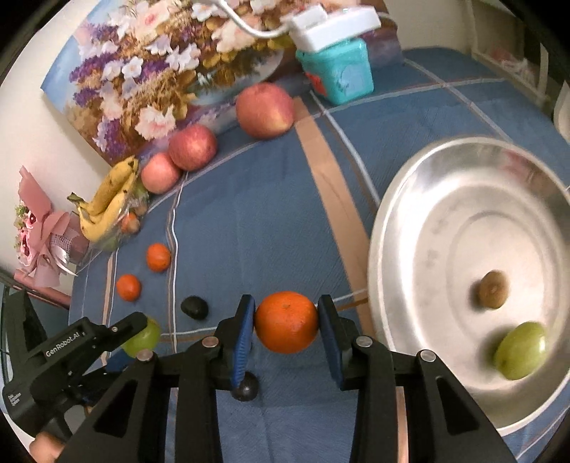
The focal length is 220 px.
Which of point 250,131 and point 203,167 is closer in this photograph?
point 250,131

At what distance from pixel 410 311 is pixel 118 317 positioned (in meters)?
0.391

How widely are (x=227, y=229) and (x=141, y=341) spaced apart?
14.8 centimetres

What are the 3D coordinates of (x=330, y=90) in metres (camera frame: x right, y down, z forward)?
(0.059, -0.198, 0.224)

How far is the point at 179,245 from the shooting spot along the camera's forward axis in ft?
0.836

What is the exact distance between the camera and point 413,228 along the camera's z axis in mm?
144

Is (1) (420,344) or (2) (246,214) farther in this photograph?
(2) (246,214)

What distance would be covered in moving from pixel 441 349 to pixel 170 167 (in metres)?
0.401

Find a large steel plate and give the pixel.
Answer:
(410, 199)

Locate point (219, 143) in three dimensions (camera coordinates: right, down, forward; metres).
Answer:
(-0.105, -0.164, 0.318)

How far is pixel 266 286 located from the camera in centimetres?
18.3

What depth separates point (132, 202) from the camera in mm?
296

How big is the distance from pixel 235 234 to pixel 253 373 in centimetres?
13.5

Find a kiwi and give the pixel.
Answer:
(492,289)

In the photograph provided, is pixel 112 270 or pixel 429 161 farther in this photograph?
pixel 112 270

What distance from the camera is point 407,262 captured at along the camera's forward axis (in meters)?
0.139

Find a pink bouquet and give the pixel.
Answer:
[39, 228]

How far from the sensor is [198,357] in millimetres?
66

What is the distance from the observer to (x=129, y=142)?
0.301 m

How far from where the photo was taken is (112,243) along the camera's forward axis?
33.2cm
